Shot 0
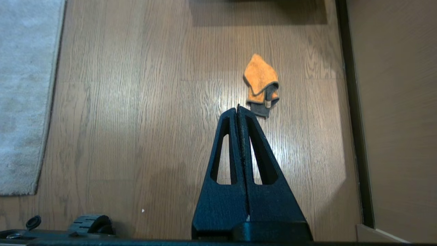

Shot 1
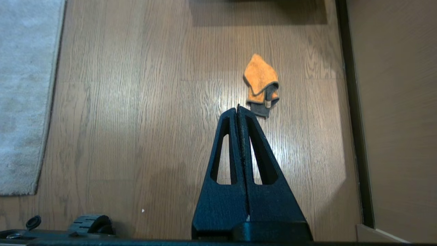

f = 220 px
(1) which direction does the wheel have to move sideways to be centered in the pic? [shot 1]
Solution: right
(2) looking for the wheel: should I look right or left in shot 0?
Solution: left
